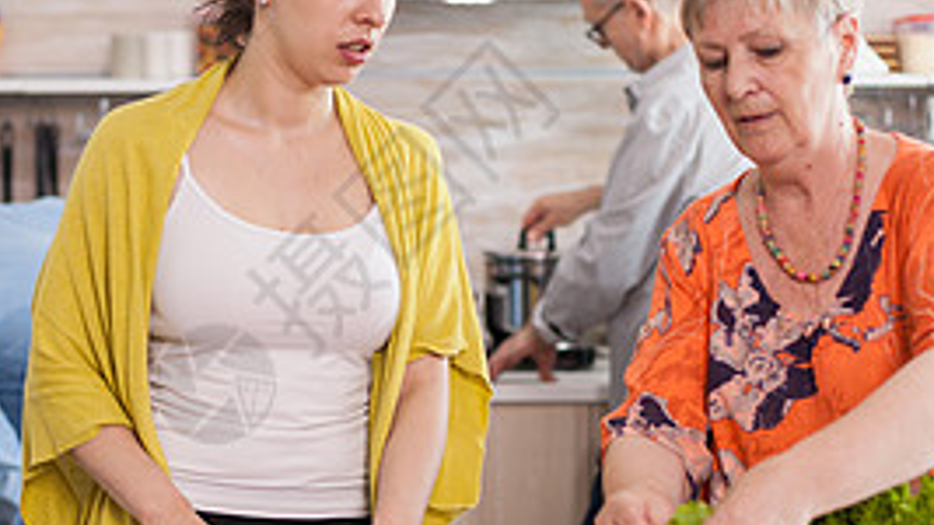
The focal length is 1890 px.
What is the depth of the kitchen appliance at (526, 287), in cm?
412.5
